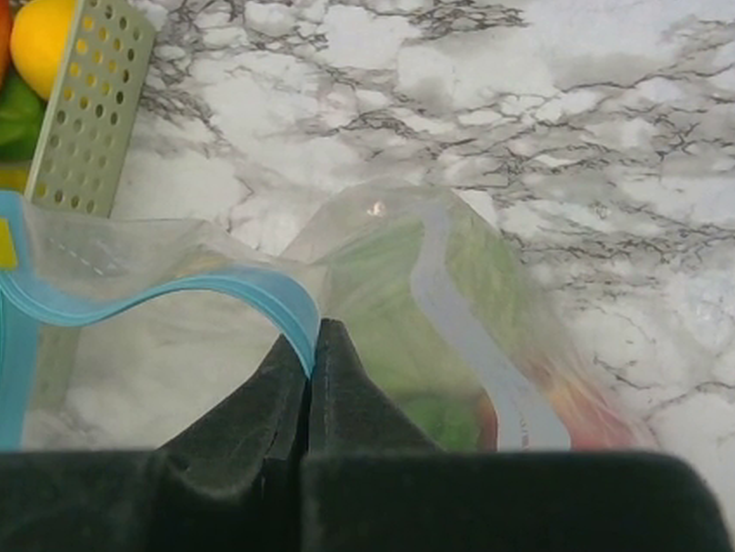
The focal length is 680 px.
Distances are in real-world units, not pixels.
distance the spot at (286, 164) to the spot at (224, 427) - 0.35 m
relative depth the spot at (286, 7) wrt the spot at (224, 427) - 0.35 m
distance camera to the spot at (189, 384) - 0.43 m
straight-line distance the spot at (349, 417) to the spot at (214, 389) - 0.34 m
est. distance the spot at (286, 7) to the spot at (189, 384) - 0.25 m
the spot at (214, 389) camera depth - 0.42 m
greater camera distance (the spot at (349, 417), the spot at (286, 164)) - the spot at (286, 164)
the spot at (19, 476) depth (from camera) - 0.03 m
